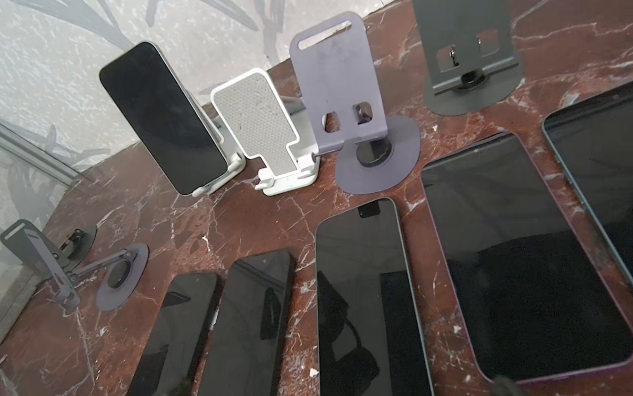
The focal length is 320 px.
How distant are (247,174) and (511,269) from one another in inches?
11.58

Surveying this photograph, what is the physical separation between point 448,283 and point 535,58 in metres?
0.19

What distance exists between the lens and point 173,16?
51.6 centimetres

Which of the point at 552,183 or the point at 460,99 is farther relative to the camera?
the point at 460,99

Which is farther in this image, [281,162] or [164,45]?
[164,45]

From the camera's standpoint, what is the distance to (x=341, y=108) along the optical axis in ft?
0.79

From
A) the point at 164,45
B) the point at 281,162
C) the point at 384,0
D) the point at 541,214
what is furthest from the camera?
the point at 164,45

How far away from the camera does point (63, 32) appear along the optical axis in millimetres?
551

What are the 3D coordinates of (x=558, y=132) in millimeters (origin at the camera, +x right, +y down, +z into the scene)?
(161, -41, 204)

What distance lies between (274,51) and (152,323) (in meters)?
0.41

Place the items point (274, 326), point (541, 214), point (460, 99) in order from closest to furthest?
1. point (541, 214)
2. point (274, 326)
3. point (460, 99)

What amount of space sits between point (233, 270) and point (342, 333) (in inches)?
5.24

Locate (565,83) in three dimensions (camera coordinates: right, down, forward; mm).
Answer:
(185, -80, 229)

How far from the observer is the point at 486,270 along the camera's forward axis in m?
0.18

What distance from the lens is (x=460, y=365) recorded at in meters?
0.17

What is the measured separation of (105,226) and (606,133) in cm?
61.4

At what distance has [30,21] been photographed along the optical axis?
0.54m

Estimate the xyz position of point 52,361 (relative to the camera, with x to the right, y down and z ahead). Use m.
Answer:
(-0.314, 0.182, 0.394)

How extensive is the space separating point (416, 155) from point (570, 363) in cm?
16.8

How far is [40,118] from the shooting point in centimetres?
68.9

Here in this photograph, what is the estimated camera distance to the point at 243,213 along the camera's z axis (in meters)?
0.35

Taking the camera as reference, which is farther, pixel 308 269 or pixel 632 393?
pixel 308 269

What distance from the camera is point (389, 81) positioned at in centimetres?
34.0
